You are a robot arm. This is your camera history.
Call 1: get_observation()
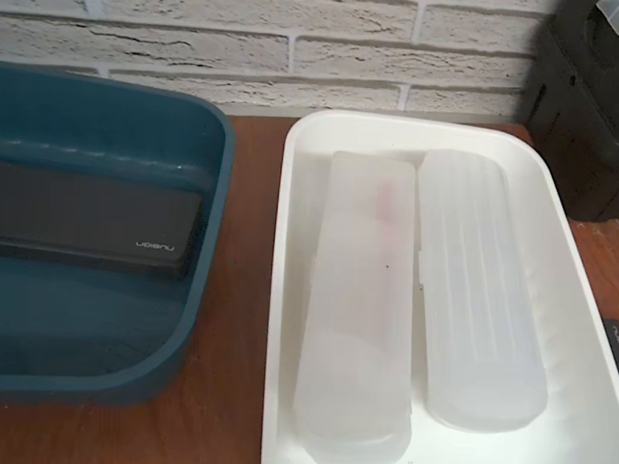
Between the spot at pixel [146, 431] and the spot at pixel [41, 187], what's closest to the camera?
The spot at pixel [146, 431].
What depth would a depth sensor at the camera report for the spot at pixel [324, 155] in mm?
Approximately 461 mm.
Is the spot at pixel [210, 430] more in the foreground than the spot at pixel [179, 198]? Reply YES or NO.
YES.
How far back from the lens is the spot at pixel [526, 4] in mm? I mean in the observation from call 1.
Approximately 521 mm.
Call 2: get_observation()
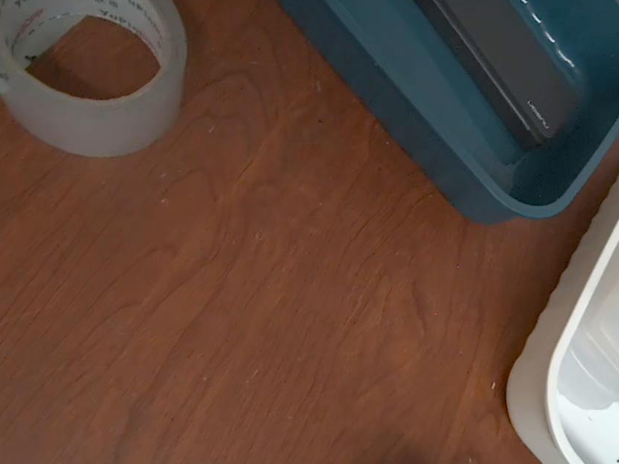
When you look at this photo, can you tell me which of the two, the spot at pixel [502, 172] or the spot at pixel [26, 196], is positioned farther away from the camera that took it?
The spot at pixel [502, 172].
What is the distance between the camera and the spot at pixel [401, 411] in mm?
Approximately 340 mm.
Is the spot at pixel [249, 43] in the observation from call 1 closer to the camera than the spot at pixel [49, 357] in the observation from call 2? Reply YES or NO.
NO.
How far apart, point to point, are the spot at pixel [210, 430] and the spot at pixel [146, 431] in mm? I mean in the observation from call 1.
Approximately 42 mm.
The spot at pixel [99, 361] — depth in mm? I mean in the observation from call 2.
Approximately 309 mm.
